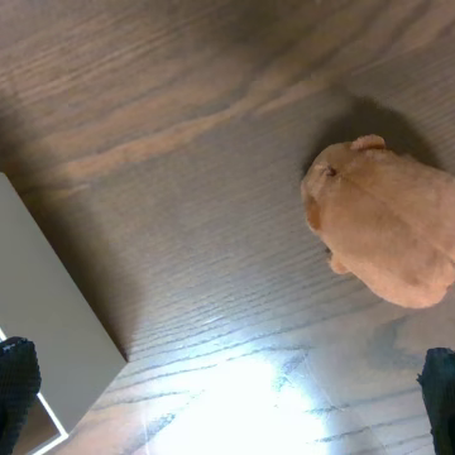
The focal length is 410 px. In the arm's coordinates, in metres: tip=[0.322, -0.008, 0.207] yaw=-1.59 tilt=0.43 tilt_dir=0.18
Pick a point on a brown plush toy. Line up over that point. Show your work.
Brown plush toy: pixel (391, 212)
Going straight down, the gripper lands at: (253, 268)
Gap right in the picture ≈ 0.077 m
Gap up in the picture ≈ 0.041 m
Picture right, in the arm's axes = (cos(yaw), sin(yaw)) = (cos(-1.59), sin(-1.59)) = (-0.019, -1.000)
Picture up, in the arm's axes = (-sin(yaw), cos(yaw)) = (1.000, -0.019)
Move = gap right × picture right + gap up × picture up = 0.077 × (-0.019, -1.000) + 0.041 × (1.000, -0.019) = (0.040, -0.078) m
Goal = tip + move = (0.322, -0.008) + (0.040, -0.078) = (0.362, -0.086) m
Distance to move = √(0.040² + (-0.078)²) = 0.088 m
Already lined up (within 0.02 m)? 0.088 ≥ 0.02, so no
